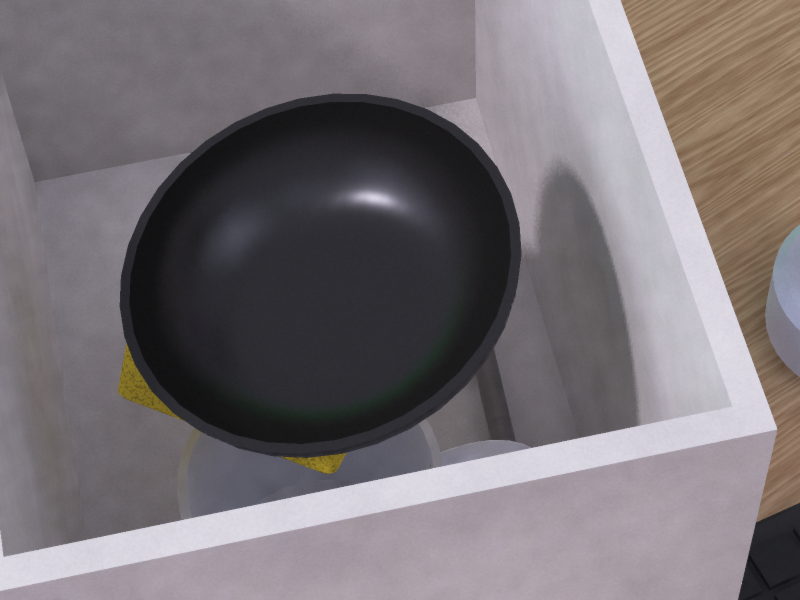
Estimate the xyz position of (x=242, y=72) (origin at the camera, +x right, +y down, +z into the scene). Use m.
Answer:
(-0.061, -0.089, 0.807)

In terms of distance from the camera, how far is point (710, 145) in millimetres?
836

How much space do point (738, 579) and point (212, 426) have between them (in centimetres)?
15.4

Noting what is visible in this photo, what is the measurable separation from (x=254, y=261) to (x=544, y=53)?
12.1 centimetres

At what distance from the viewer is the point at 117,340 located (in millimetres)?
791

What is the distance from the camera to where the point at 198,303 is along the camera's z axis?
62.9 cm

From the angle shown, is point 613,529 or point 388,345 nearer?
point 613,529

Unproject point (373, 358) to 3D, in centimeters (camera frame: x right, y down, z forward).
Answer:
(-0.8, 1.7, 61.3)

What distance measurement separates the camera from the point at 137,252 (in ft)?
2.025

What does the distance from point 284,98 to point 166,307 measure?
0.723 ft

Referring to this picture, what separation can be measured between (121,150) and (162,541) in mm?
354

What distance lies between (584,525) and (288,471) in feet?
0.740

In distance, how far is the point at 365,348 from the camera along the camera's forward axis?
2.018ft

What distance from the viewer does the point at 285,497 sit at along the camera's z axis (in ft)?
2.450

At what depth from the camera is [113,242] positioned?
81.7cm

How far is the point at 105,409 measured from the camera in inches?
30.50

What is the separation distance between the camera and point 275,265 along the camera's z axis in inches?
25.02

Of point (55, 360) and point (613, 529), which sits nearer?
point (613, 529)

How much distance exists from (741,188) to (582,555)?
1.022 ft

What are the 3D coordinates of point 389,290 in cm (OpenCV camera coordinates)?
(-0.3, -0.3, 62.3)

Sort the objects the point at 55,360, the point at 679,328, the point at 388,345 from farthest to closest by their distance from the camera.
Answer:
1. the point at 55,360
2. the point at 388,345
3. the point at 679,328

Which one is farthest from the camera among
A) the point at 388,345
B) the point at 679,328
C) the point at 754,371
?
the point at 388,345
